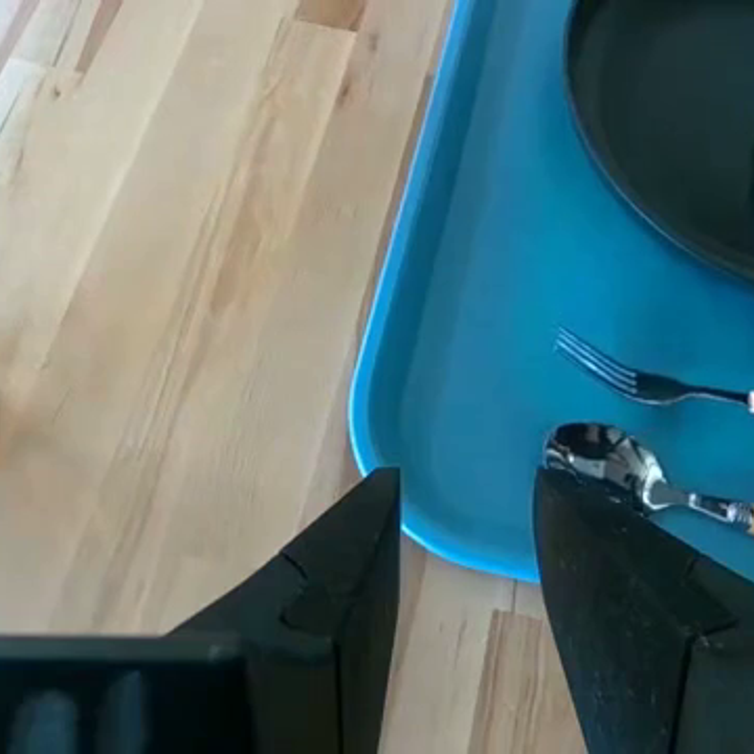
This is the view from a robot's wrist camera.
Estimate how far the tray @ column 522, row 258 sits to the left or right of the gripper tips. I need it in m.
0.044 metres right

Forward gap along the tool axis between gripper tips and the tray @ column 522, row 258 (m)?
Around 0.249 metres

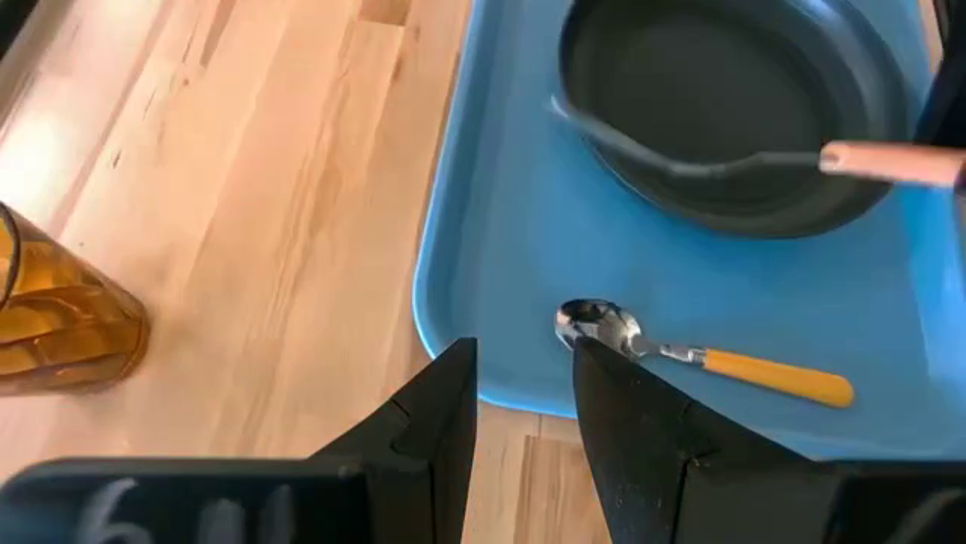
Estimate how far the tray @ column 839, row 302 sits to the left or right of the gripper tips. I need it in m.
0.231 metres right

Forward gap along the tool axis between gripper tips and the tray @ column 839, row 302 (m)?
Around 0.210 metres

